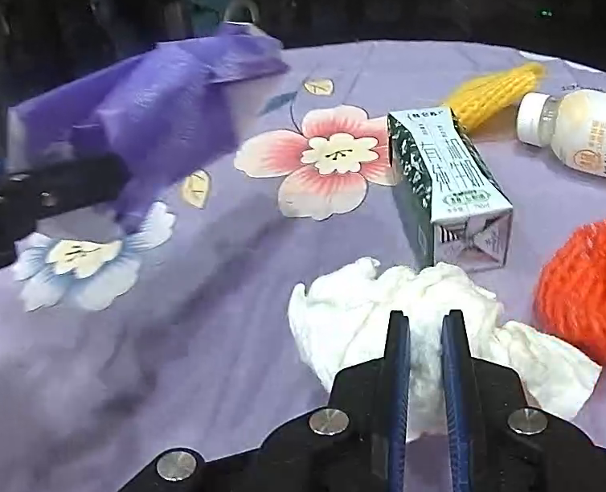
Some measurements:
Q: Measure how far point x=590, y=314 and point x=444, y=293 are from each other. (in metres)
A: 0.088
Q: Of the green carton at x=451, y=187 and point x=548, y=105, is the latter farther from the camera? True or false?
A: true
Q: Measure point x=548, y=105 to the green carton at x=451, y=187, straight line. (in metres)
A: 0.132
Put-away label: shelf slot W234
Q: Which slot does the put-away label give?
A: Slot W234
Q: How far back from the lens is point x=426, y=311? (in metres)
A: 0.138
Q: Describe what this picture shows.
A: A black gripper is over a crumpled white cloth or tissue on a table with a purple floral cover, with a drink carton, a bottle, yellow and red knitted items and a purple wrapper-like item around it.
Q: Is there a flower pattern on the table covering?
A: Yes, the table covering has a flower pattern.
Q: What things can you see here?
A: I can see a drink carton, a bottle with a white cap, a yellow knitted item, a red knitted or yarn item, a crumpled white cloth or tissue, a crinkled purple item and black gripper parts.
